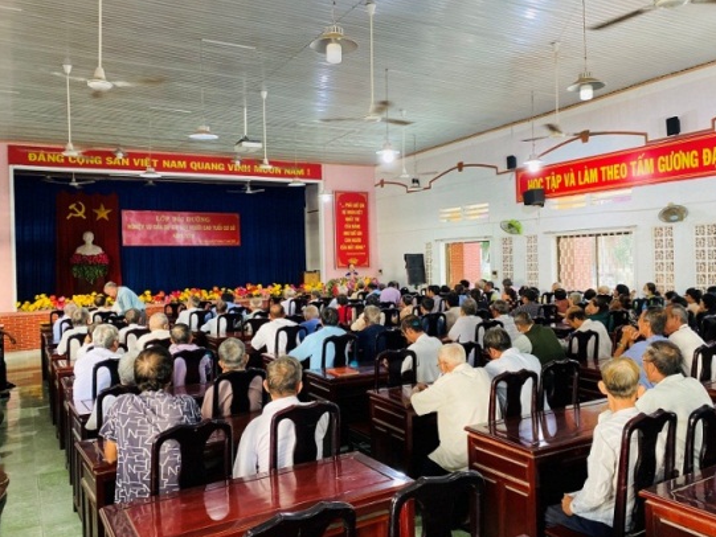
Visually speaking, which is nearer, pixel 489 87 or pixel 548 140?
pixel 489 87

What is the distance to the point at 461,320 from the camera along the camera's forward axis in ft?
20.5

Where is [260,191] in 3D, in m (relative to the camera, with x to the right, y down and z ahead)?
(-2.55, -2.02, 15.25)

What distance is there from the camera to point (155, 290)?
1511 cm

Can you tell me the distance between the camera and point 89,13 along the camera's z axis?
236 inches

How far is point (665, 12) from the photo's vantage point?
6.35 meters

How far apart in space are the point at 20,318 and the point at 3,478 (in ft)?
30.7

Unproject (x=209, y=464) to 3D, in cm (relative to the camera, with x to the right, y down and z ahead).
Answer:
(-79, 105, 313)

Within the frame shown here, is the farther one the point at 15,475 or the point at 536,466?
the point at 15,475

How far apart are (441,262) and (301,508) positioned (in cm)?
1217

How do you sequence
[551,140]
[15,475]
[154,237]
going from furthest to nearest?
[154,237]
[551,140]
[15,475]

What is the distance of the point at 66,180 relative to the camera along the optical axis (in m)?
14.1

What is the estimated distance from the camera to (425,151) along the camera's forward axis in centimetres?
1443

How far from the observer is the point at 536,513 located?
2.72 m

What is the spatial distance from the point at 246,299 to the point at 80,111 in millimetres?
5637

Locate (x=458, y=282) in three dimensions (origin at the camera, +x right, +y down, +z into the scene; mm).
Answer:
(2349, 324, 13599)

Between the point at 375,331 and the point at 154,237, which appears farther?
the point at 154,237

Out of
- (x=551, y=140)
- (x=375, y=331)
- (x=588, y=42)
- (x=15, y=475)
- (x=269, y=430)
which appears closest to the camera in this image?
(x=269, y=430)

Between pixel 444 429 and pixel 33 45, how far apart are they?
650cm

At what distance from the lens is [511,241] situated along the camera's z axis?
11.8 metres

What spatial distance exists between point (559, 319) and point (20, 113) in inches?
355

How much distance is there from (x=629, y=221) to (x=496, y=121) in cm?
330

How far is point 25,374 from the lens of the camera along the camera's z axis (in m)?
8.75
